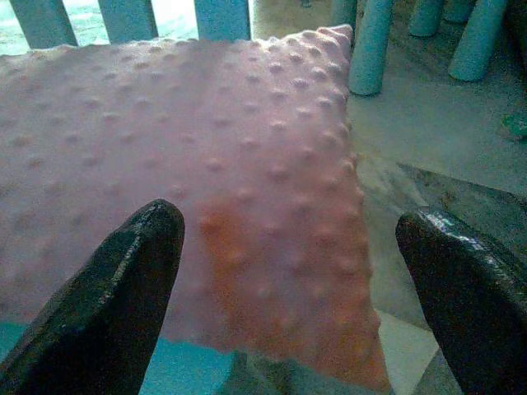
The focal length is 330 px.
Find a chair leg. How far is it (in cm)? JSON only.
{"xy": [474, 49], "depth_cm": 80.7}
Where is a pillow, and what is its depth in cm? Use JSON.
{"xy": [229, 131], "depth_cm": 15.4}
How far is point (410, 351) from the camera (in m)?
0.475
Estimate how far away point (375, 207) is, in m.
0.643
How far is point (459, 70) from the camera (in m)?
0.844
